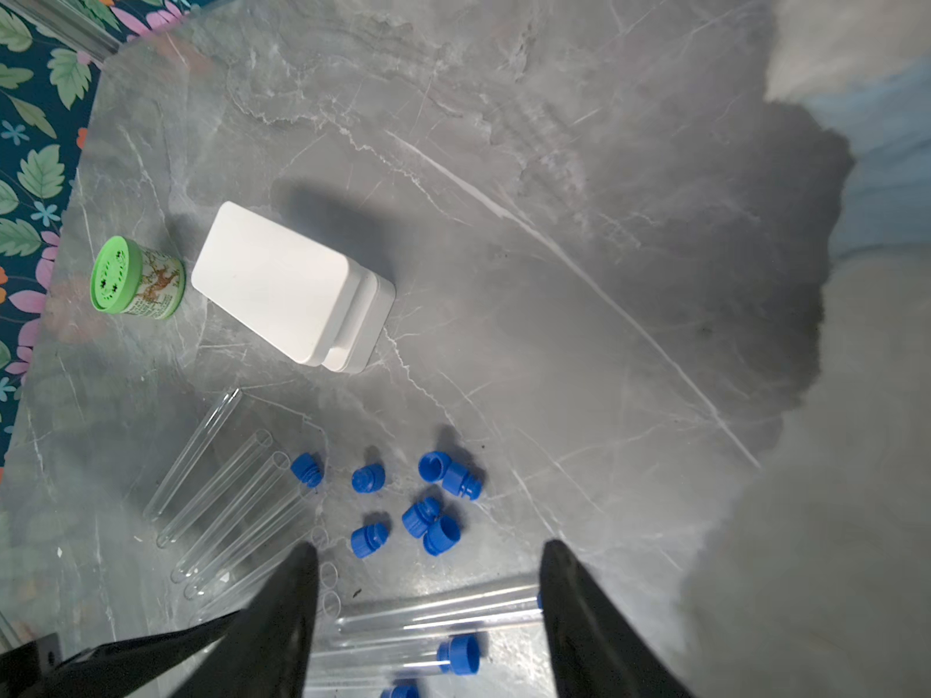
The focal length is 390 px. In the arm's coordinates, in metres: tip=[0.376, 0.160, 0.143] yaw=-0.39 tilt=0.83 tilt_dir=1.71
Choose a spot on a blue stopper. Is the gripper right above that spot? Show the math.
Blue stopper: pixel (424, 512)
Where the gripper would land: (538, 498)
Gap right in the image ≈ -0.061 m
Gap up in the image ≈ -0.011 m
Image right, in the arm's axes = (cos(yaw), sin(yaw)) = (cos(-0.39), sin(-0.39)) = (0.925, -0.380)
Image up, in the arm's axes = (-sin(yaw), cos(yaw)) = (0.380, 0.925)
Move = gap right * image right + gap up * image up = -0.061 * (0.925, -0.380) + (-0.011) * (0.380, 0.925) = (-0.061, 0.013) m
New position = tip + move = (0.376, 0.160) + (-0.061, 0.013) = (0.315, 0.173) m
Distance to move = sqrt((-0.061)^2 + 0.013^2) = 0.062 m
Lined up (within 0.02 m)? 0.062 >= 0.02, so no
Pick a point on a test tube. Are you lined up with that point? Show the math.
Test tube: pixel (210, 425)
Where the gripper would land: (538, 498)
Gap right in the image ≈ -0.277 m
Gap up in the image ≈ 0.035 m
Image right, in the arm's axes = (cos(yaw), sin(yaw)) = (cos(-0.39), sin(-0.39)) = (0.925, -0.380)
Image up, in the arm's axes = (-sin(yaw), cos(yaw)) = (0.380, 0.925)
Move = gap right * image right + gap up * image up = -0.277 * (0.925, -0.380) + 0.035 * (0.380, 0.925) = (-0.243, 0.138) m
New position = tip + move = (0.376, 0.160) + (-0.243, 0.138) = (0.133, 0.298) m
Distance to move = sqrt((-0.243)^2 + 0.138^2) = 0.279 m
Lined up (within 0.02 m)? 0.279 >= 0.02, so no
